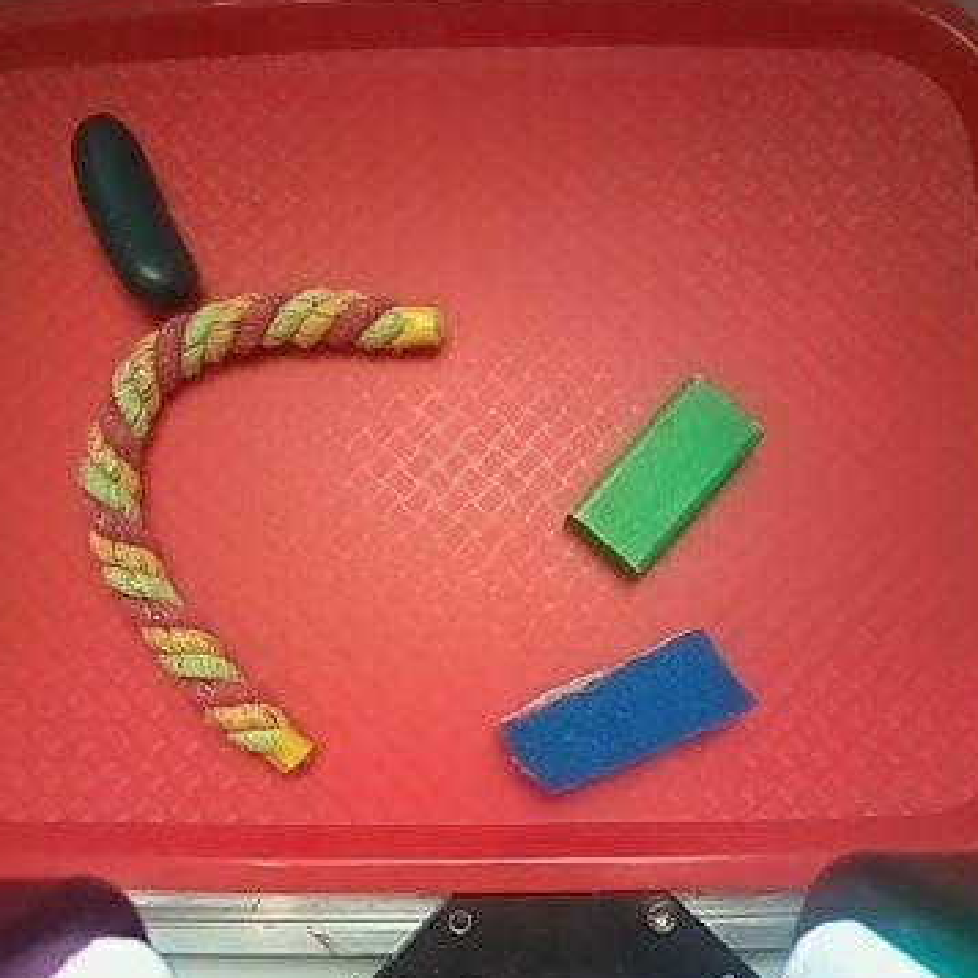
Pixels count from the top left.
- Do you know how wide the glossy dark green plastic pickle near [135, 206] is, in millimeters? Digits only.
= 25
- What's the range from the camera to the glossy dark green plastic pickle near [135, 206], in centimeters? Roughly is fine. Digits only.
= 29
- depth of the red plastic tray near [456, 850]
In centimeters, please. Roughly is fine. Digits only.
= 28
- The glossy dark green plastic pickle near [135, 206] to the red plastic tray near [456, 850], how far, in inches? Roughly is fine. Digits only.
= 9
